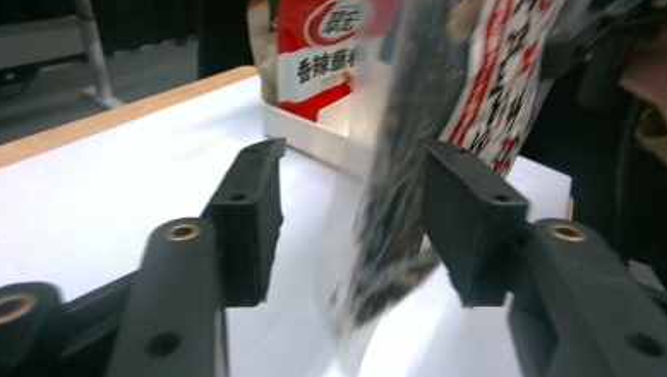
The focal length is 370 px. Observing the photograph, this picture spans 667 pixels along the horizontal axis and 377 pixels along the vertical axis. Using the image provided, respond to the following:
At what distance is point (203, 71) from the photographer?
1644 millimetres

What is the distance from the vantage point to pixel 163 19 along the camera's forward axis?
2.35 m

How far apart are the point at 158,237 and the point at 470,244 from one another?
66mm

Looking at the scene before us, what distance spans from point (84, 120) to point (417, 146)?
19.89 inches

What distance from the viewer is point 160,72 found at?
7.094 ft

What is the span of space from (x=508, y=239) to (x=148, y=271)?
0.233 feet

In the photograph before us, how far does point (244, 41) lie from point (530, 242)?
165.9cm

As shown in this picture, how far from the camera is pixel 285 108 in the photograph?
43.9cm

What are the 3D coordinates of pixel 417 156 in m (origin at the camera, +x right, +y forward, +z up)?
(0.029, 0.128, 0.011)

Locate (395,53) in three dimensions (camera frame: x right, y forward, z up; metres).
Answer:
(0.017, 0.104, 0.038)

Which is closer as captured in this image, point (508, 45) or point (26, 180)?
point (508, 45)

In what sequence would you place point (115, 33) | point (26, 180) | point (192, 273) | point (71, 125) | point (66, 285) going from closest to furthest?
point (192, 273) → point (66, 285) → point (26, 180) → point (71, 125) → point (115, 33)

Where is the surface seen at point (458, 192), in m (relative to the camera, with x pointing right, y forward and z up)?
(0.030, 0.089, -0.001)

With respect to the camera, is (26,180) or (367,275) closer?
(367,275)

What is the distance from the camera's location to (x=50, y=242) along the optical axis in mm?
300

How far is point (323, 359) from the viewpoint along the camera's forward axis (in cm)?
26.0

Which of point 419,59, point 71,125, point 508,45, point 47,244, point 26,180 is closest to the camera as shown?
point 419,59

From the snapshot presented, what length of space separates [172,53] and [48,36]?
94.2 centimetres

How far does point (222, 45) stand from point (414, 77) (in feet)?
5.40

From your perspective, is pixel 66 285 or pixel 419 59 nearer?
pixel 419 59

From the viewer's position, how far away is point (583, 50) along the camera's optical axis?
204 millimetres

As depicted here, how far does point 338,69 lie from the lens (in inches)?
18.13

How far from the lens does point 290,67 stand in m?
0.40
